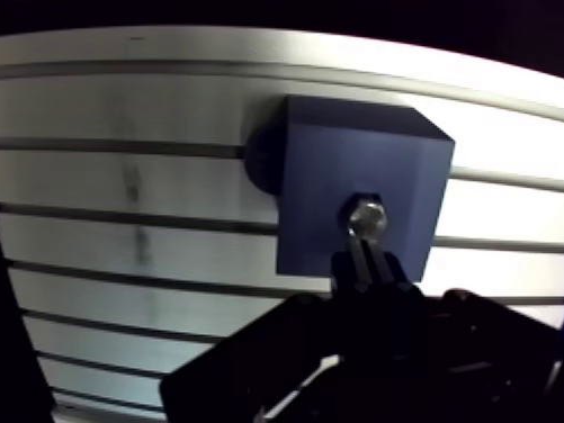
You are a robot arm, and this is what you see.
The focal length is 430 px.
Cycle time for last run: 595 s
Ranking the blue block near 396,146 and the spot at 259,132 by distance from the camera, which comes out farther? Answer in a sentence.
Between the blue block near 396,146 and the spot at 259,132, the greater distance from the camera belongs to the spot at 259,132.

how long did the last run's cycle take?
595 s

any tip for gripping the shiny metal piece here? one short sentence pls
Line the fingers up with its flat sides and close gently so it doesn't slip.

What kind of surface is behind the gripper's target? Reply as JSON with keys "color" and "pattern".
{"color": "white", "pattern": "parallel grooves or slats"}

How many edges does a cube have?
12 edges

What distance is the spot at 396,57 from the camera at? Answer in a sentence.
From the lens, the spot at 396,57 is about 23 cm away.

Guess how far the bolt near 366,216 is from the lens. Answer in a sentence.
Seen from the camera, the bolt near 366,216 lies at a depth of 18 cm.

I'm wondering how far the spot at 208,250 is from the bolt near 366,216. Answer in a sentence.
A string stretched from the bolt near 366,216 to the spot at 208,250 would measure 13 cm.

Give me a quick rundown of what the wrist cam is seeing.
A dark gripper comes in from the bottom, reaching toward a shiny metal bolt-like piece at the face of a blue block. Behind it is a pale slatted surface with dark grooves, brightly lit on the right and dimmer on the left. There are a few dark smudges on the left side of the slats.

